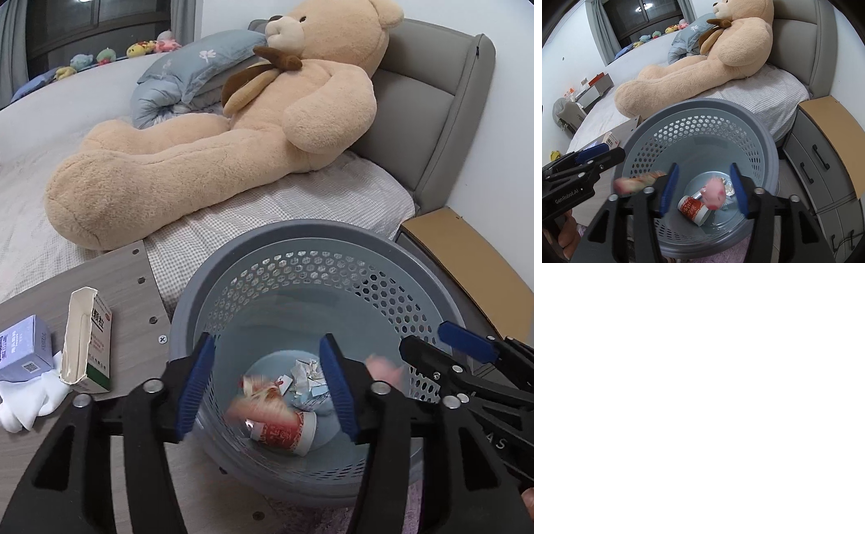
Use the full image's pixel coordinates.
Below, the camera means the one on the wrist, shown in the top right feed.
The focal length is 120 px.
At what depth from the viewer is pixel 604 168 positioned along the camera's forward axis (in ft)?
0.308

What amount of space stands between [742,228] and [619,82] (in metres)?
2.090

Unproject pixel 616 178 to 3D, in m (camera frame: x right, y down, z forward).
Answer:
(-0.150, 0.068, 0.165)

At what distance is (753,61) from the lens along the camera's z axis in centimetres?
37.3

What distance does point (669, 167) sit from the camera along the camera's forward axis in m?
0.313

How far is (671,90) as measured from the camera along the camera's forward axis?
44.5 cm

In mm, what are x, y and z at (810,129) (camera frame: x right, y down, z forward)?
(447, -36, 380)

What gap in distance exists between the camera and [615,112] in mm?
674

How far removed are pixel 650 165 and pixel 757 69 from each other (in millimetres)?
593

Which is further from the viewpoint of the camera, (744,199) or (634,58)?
(634,58)

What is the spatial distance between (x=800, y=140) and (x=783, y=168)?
10.00 inches

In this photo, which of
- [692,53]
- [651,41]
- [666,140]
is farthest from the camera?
[651,41]

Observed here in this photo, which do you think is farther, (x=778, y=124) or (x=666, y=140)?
(x=778, y=124)

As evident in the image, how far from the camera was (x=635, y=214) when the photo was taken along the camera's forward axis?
0.053m

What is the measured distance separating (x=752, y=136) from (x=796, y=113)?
44.6 centimetres

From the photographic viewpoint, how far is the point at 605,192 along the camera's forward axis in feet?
0.575

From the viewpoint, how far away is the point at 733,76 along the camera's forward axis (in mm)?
492
